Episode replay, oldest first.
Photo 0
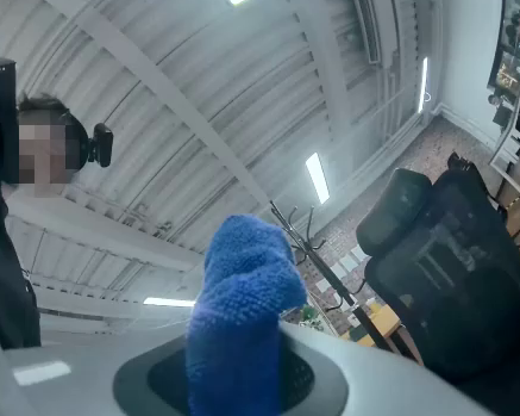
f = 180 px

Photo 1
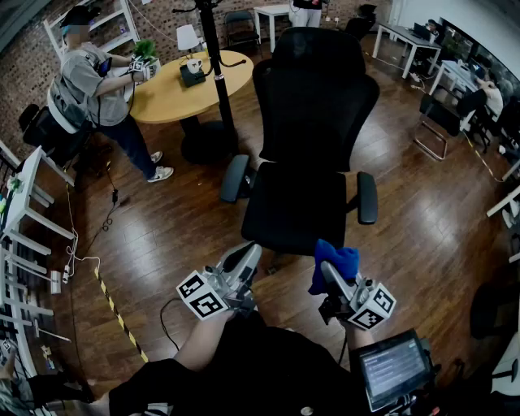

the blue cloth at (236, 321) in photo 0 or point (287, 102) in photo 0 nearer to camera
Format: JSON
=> {"result": "blue cloth at (236, 321) in photo 0"}
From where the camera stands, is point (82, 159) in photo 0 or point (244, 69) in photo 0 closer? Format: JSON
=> {"result": "point (82, 159) in photo 0"}
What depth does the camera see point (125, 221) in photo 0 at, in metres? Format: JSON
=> {"result_m": 1.8}
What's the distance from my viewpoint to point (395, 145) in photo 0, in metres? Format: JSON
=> {"result_m": 3.0}
